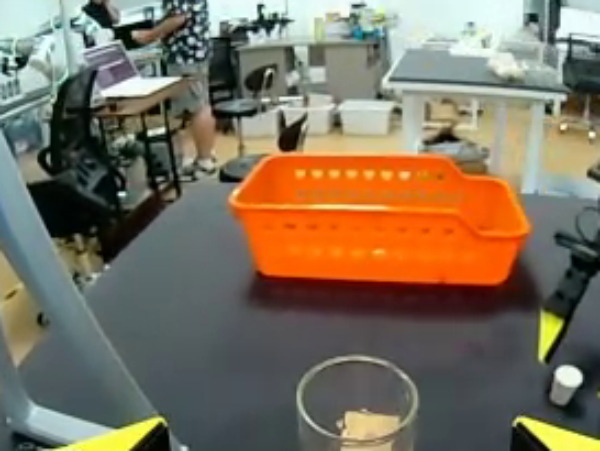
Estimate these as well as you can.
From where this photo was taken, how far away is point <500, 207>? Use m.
~0.492 metres

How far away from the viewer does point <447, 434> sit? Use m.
~0.290 metres

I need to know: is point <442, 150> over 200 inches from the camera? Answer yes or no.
no

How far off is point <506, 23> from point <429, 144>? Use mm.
~3033 millimetres

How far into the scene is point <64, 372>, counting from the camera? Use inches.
~14.6 inches

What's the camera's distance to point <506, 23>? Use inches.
~174.0 inches

